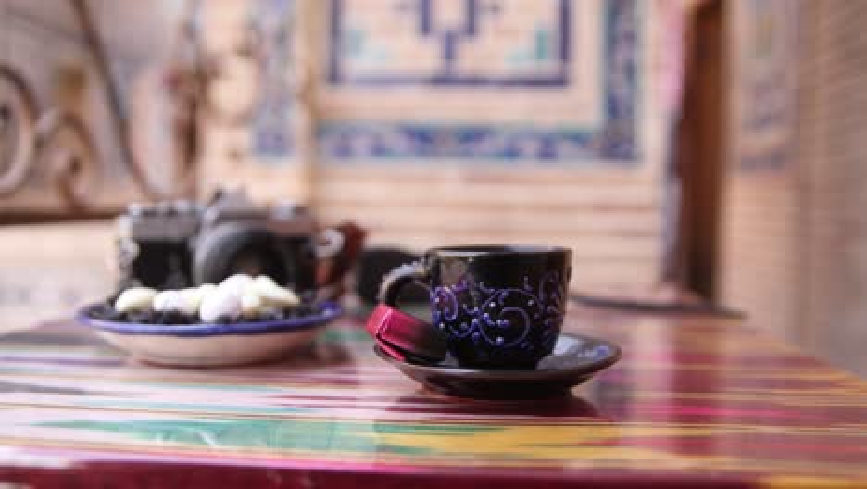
If I'm looking through this camera, how far away is the bowl of sweets at x=210, y=323?
[A] 37.7 centimeters
[B] 69.9 centimeters
[C] 20.4 centimeters
[D] 129.3 centimeters
[B] 69.9 centimeters
Along the viewing direction, how far away is the dark ceramic espresso cup?
[A] 63.3 centimeters
[B] 17.8 centimeters
[C] 33.6 centimeters
[A] 63.3 centimeters
4.6 centimeters of clearance, enough for the dark ceramic espresso cup?
[A] Yes
[B] No
[B] No
real length of the bowl of sweets at x=210, y=323?
[A] 14.4 centimeters
[B] 31.4 centimeters
[A] 14.4 centimeters
longest dimension the dark ceramic espresso cup
[A] 30.0 centimeters
[B] 20.2 centimeters
[C] 13.6 centimeters
[D] 9.2 centimeters
[D] 9.2 centimeters
